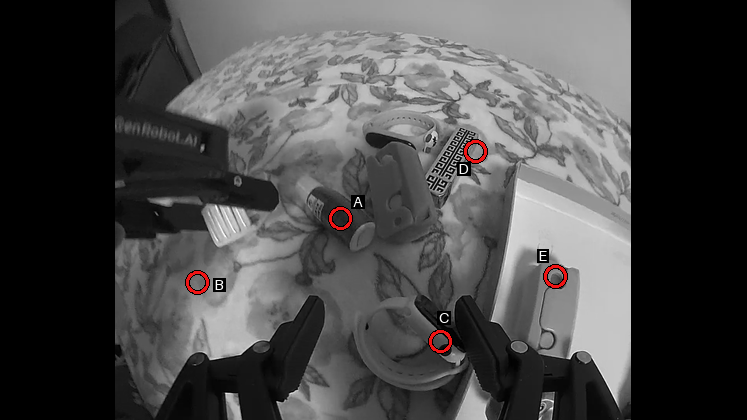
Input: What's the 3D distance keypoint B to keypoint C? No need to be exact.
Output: 20 centimeters
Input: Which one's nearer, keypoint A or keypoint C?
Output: Keypoint C
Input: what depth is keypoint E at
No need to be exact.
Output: 11 centimeters
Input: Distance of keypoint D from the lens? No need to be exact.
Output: 19 centimeters
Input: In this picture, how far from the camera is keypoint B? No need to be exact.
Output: 16 centimeters
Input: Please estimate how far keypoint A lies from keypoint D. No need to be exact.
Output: 13 centimeters
